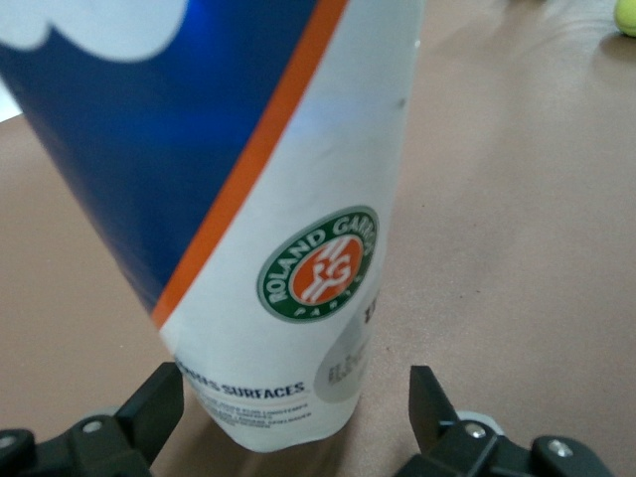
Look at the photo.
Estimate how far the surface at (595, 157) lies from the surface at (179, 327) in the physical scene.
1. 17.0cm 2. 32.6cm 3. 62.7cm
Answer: 2
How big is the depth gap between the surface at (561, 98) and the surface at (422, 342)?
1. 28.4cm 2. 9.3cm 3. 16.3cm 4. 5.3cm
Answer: 3
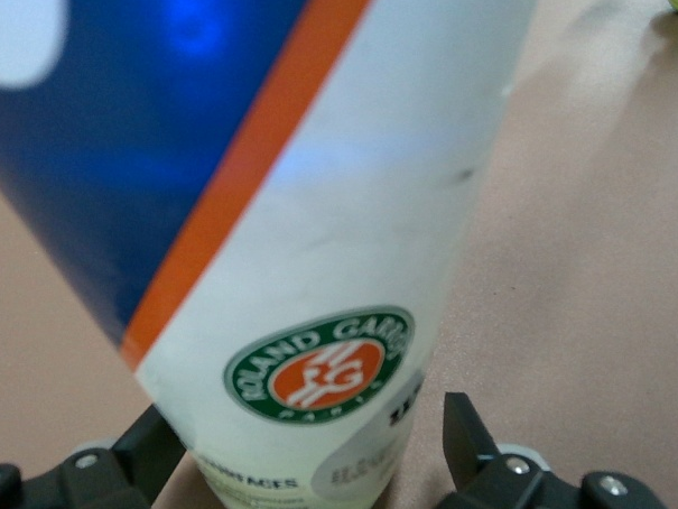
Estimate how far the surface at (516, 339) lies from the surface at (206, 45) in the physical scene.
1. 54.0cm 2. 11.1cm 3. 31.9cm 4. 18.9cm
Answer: 4
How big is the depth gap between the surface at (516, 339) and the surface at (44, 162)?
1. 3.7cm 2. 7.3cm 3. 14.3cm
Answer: 3
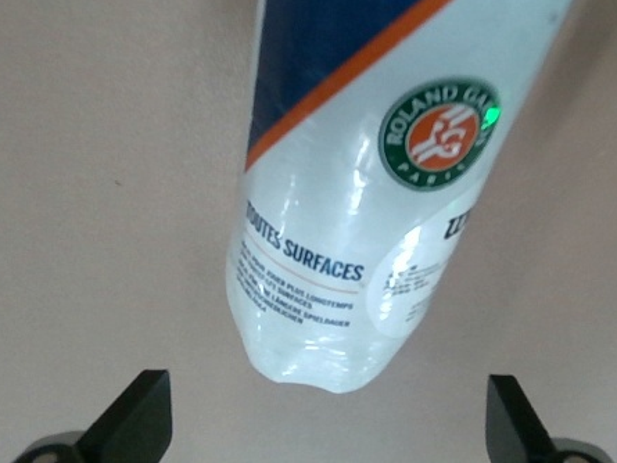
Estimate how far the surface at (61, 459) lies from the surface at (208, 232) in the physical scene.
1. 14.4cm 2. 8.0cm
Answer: 1
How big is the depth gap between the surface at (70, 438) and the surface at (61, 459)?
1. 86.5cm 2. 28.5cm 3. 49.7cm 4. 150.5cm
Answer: 2
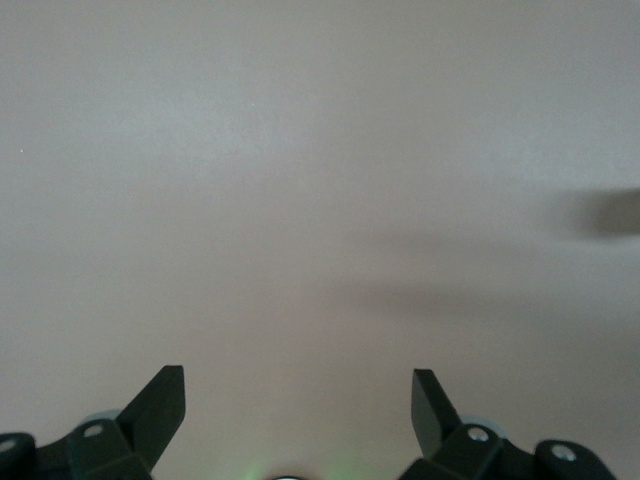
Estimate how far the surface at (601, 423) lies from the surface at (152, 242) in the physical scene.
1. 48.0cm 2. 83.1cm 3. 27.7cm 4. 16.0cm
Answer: 2
